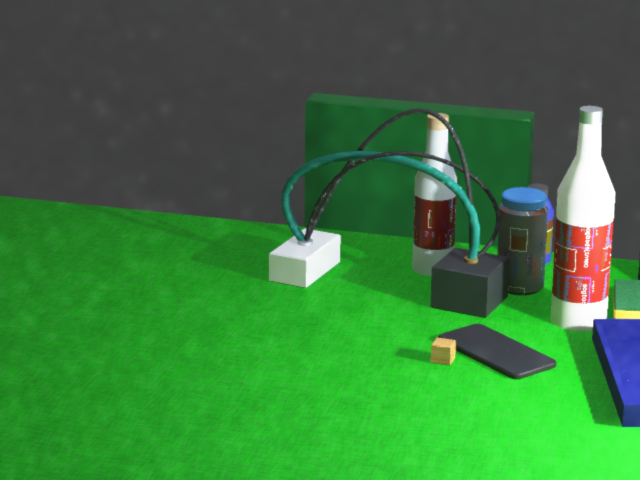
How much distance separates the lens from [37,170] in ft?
17.568

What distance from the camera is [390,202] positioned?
485.3 centimetres

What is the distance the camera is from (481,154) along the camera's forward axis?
4.753 m

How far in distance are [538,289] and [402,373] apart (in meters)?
0.338

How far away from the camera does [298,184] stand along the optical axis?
527.4 cm

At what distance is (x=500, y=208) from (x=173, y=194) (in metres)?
2.422

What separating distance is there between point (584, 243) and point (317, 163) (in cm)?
40.7

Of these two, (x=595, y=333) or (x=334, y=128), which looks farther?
(x=334, y=128)

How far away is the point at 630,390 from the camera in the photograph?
2575mm

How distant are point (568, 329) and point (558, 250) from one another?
110 mm

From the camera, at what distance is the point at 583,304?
9.004ft

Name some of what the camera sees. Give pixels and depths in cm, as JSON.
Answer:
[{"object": "block", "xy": [443, 351], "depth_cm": 264.3}, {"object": "bottle", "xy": [583, 232], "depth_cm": 270.8}]

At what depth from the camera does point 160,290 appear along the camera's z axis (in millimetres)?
2877

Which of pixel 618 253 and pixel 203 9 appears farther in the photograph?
pixel 203 9

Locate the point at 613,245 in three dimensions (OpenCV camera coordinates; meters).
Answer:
(0.701, 0.013, 4.885)

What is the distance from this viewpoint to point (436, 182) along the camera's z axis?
9.484 ft

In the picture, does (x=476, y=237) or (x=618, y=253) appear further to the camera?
(x=618, y=253)

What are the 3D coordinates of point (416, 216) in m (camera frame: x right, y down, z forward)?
(0.138, -0.034, 2.926)
